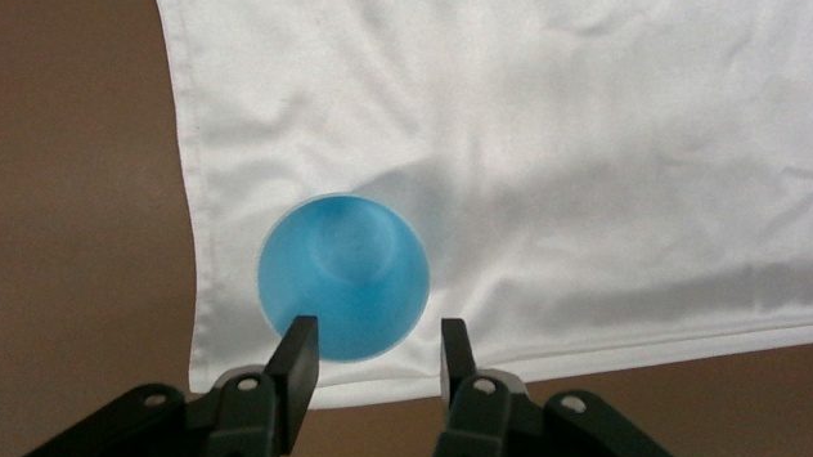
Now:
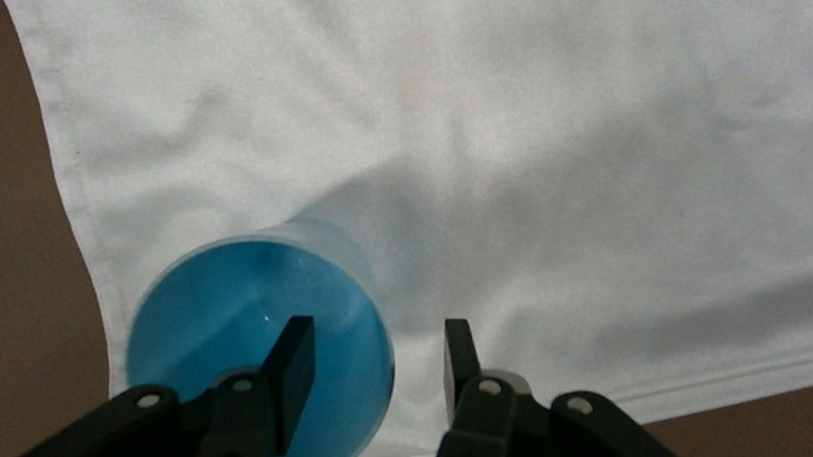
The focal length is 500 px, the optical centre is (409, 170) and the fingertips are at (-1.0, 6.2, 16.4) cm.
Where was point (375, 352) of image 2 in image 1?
[399, 299]
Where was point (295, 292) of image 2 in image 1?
[343, 248]
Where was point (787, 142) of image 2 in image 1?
[707, 178]
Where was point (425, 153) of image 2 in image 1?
[450, 157]
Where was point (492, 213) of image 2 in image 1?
[492, 206]
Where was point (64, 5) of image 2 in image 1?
[203, 21]
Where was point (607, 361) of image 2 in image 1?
[565, 323]
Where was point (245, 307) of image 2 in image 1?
[305, 256]
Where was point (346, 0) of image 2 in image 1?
[407, 41]
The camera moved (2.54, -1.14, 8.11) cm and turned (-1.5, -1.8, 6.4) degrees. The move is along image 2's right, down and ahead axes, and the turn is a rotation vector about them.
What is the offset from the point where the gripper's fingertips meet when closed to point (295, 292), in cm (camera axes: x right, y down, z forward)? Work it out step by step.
Match in image 1: (343, 248)
Lens distortion: small
Without the rotation = (343, 248) rotated by (1.5, 1.8, -6.4) degrees = (367, 240)
Disparity in x = 367 - 295 = 72 px
Pixels from centre = 367 - 409 = -42 px
Depth = (focal length × move right - pixels from centre × move ahead) / disparity = (500 × 2.54 - (-42) × 8.11) / 72 = (1270 - (-340.62)) / 72 = 1610.62 / 72 = 22.4 cm
Right of the camera = (x - centre x) × depth / focal length = (295 - 409) × 22.4 / 500 = -5.1 cm
Down from the camera = (y - centre y) × depth / focal length = (292 - 170) × 22.4 / 500 = 5.5 cm
Offset = (right, down, depth) - fingertips = (-5.1, 5.5, 22.4) - (-1.0, 6.2, 16.4) = (-4.1, -0.7, 6.0) cm
Would the fingertips close on that exact spot? no
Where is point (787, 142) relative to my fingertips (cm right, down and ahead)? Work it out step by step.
Match in image 1: (707, 178)
Lens distortion: small
Without the rotation = (707, 178) rotated by (1.5, 1.8, -6.4) degrees = (727, 130)
Disparity in x = 727 - 787 = -60 px
Pixels from centre = 727 - 409 = 318 px
Depth = (focal length × move right - pixels from centre × move ahead) / disparity = (500 × 2.54 - 318 × 8.11) / (-60) = (1270 - 2578.98) / (-60) = -1308.98 / (-60) = 21.8 cm
Right of the camera ≈ 16.7 cm
Down from the camera ≈ -1.2 cm
Offset = (right, down, depth) - fingertips = (16.7, -1.2, 21.8) - (-1.0, 6.2, 16.4) = (17.7, -7.4, 5.4) cm
Would the fingertips close on that exact spot? no
